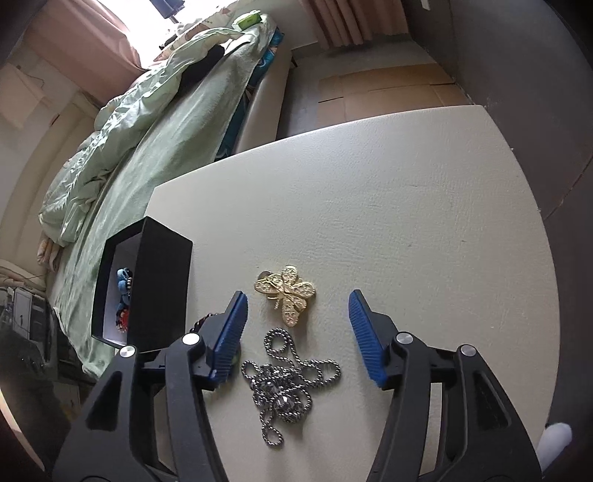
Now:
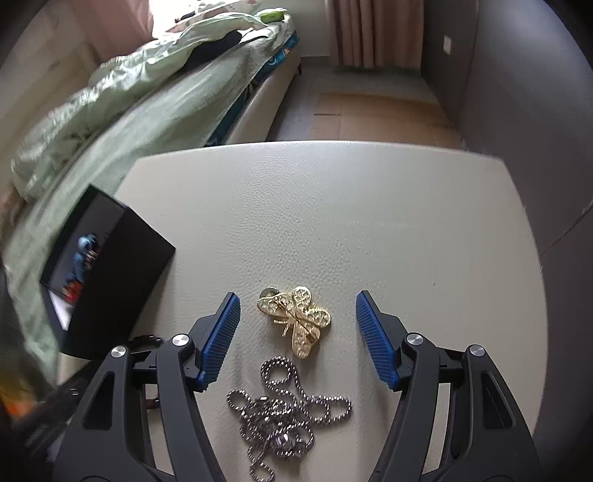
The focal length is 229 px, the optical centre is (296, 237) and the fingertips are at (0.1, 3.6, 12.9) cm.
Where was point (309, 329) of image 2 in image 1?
[295, 301]
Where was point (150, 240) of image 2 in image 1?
[171, 238]
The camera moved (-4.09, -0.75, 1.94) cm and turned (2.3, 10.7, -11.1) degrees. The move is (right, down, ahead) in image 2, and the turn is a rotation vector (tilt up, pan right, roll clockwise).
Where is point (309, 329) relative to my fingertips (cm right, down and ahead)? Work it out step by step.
Same point in image 1: (295, 301)
Lens distortion: small
With the camera's turn undone = (295, 301) rotated by (-2.3, -10.7, 11.1) degrees = (238, 307)
Disparity in x = 238 - 309 = -71 px
Pixels from centre = 238 - 296 = -58 px
Depth = (focal length · move right - pixels from centre · move ahead) / disparity = (229 · (-4.09) - (-58) · 1.94) / (-71) = (-936.61 - (-112.52)) / (-71) = -824.09 / (-71) = 11.6 cm
Right of the camera ≈ 0.7 cm
Down from the camera ≈ 4.9 cm
From the fingertips = (right, down, depth) - fingertips = (0.7, 4.9, 11.6) - (0.1, 3.6, 12.9) = (0.6, 1.3, -1.3) cm
If I closed now, would that point be between the fingertips? yes
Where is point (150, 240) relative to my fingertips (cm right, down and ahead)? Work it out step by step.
Same point in image 1: (171, 238)
Lens distortion: noticeable, but triangulation still works here
With the camera's turn undone = (171, 238) rotated by (-2.3, -10.7, 11.1) degrees = (110, 216)
Disparity in x = 110 - 150 = -40 px
Pixels from centre = 110 - 296 = -186 px
Depth = (focal length · move right - pixels from centre · move ahead) / disparity = (229 · (-4.09) - (-186) · 1.94) / (-40) = (-936.61 - (-360.84)) / (-40) = -575.77 / (-40) = 14.4 cm
Right of the camera ≈ -10.8 cm
Down from the camera ≈ 0.2 cm
From the fingertips = (right, down, depth) - fingertips = (-10.8, 0.2, 14.4) - (0.1, 3.6, 12.9) = (-10.9, -3.4, 1.5) cm
If I closed now, would that point be between the fingertips? no
